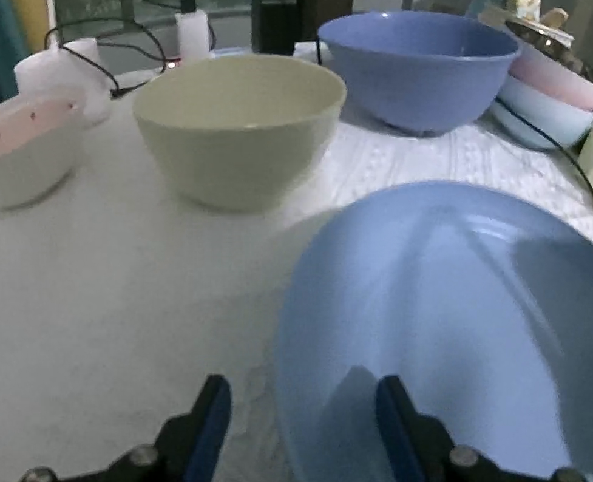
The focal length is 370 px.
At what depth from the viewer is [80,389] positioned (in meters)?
0.134

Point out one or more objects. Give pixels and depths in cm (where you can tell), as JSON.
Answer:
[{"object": "large blue plate", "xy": [485, 351], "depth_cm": 14.2}, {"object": "small pink-lined bowl", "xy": [17, 149], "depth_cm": 17.4}, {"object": "big blue bowl", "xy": [424, 64], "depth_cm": 21.2}, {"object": "cream bowl", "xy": [242, 125]}]

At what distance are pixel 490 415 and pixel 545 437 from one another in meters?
0.031

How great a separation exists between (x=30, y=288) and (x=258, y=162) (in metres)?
0.145

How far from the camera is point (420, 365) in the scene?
13.5 cm

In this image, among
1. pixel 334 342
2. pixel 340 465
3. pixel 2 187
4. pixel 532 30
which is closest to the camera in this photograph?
pixel 340 465

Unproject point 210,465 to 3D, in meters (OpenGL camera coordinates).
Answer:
(-0.023, -0.057, -0.081)

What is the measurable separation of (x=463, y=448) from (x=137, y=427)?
0.394ft

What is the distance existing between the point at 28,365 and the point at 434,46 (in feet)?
1.332

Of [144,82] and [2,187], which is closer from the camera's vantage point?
[2,187]

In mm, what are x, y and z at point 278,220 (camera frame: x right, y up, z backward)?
(-10, 12, -214)

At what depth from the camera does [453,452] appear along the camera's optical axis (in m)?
0.070

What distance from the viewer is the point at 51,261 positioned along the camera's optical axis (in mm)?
184

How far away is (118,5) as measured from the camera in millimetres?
1406

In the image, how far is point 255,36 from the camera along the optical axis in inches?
13.59

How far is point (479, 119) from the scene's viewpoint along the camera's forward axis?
13.32 inches

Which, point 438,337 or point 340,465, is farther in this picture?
point 438,337

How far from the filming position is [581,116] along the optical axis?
0.248 m
